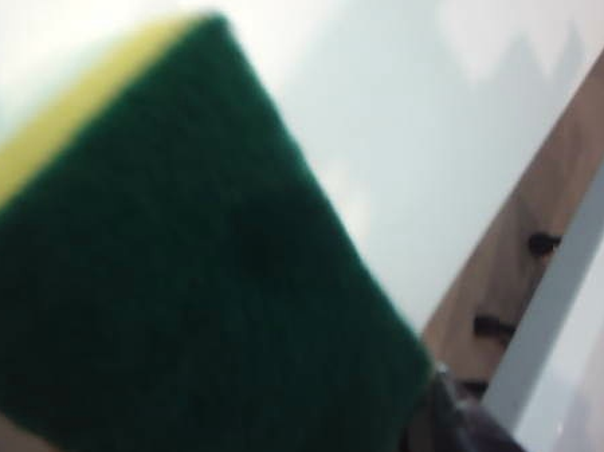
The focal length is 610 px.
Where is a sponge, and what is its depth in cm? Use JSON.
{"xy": [144, 282], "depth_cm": 11.6}
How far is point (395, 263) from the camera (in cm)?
19.1
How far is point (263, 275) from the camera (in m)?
0.134
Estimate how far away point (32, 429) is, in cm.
10.8
